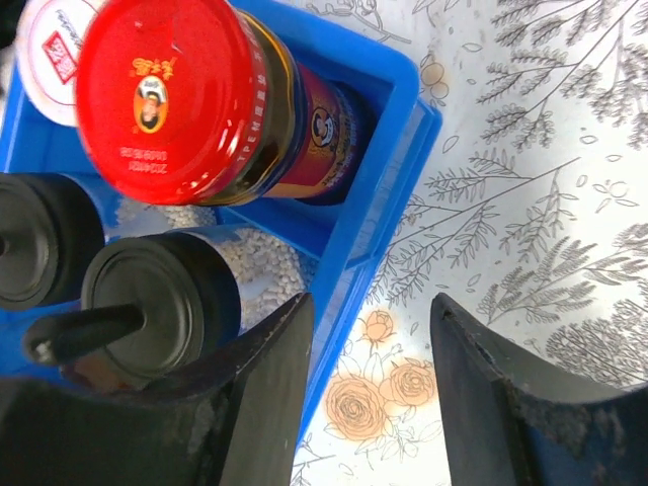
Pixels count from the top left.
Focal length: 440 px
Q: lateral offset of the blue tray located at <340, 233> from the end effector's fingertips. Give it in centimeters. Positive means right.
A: -1.2
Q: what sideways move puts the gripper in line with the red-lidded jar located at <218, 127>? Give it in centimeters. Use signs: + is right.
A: -4.1
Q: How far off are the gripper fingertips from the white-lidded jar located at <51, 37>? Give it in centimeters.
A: 17.7
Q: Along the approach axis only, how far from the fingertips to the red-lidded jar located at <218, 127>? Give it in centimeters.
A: 2.0
